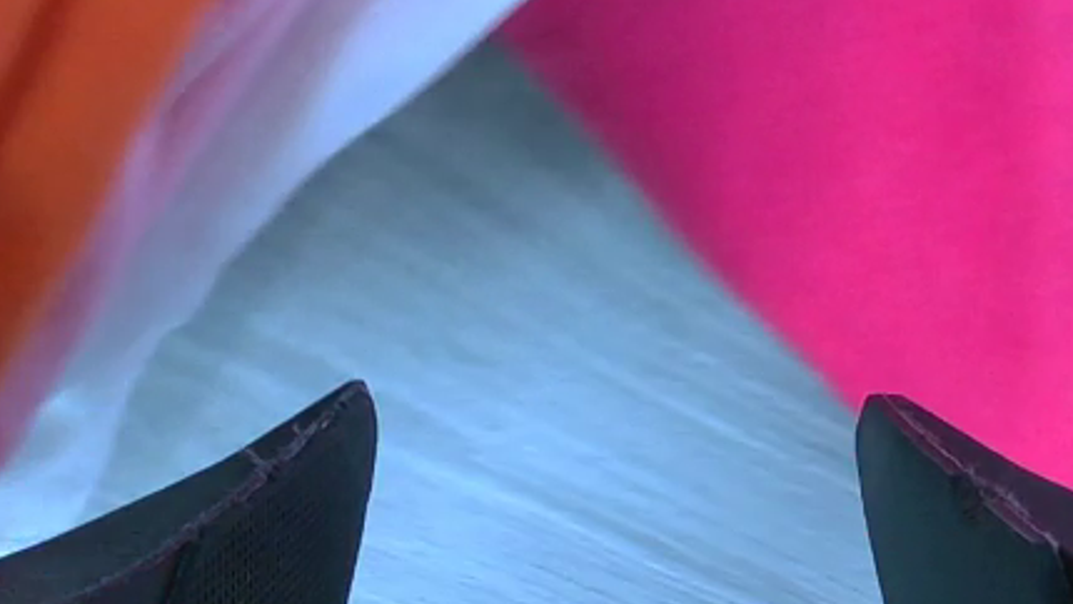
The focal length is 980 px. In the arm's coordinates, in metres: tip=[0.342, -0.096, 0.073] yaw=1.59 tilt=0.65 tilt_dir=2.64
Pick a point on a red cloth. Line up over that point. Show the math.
Red cloth: at (1011, 36)
Going straight down, the gripper lands at: (524, 302)
Offset right in the image ≈ 0.110 m
Offset up in the image ≈ 0.052 m
Image right, in the arm's axes = (cos(yaw), sin(yaw)) = (cos(1.59), sin(1.59)) = (-0.019, 1.000)
Image up, in the arm's axes = (-sin(yaw), cos(yaw)) = (-1.000, -0.019)
Move = offset right * image right + offset up * image up = 0.110 * (-0.019, 1.000) + 0.052 * (-1.000, -0.019) = (-0.054, 0.109) m
Target = tip + move = (0.342, -0.096) + (-0.054, 0.109) = (0.288, 0.013) m
Length of the move = sqrt((-0.054)^2 + 0.109^2) = 0.122 m
Lined up already (within 0.02 m)? 0.122 >= 0.02, so no
